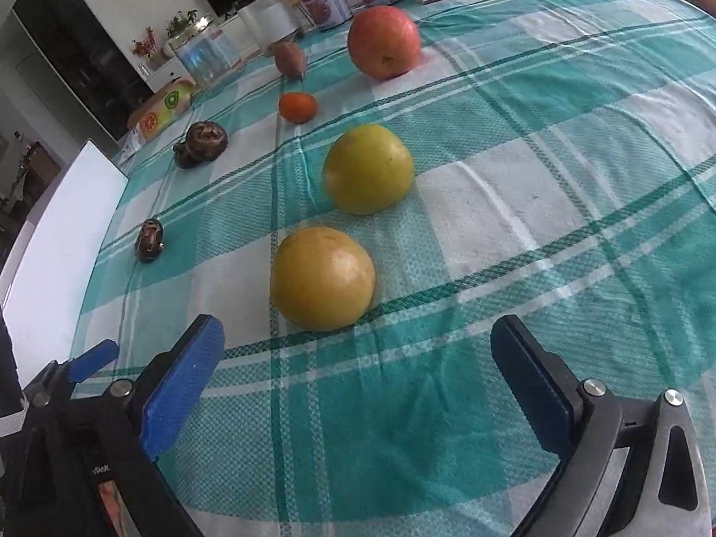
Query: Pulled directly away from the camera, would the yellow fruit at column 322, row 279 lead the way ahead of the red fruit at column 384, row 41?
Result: no
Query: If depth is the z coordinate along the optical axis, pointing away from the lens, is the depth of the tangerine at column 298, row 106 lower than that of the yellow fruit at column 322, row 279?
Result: no
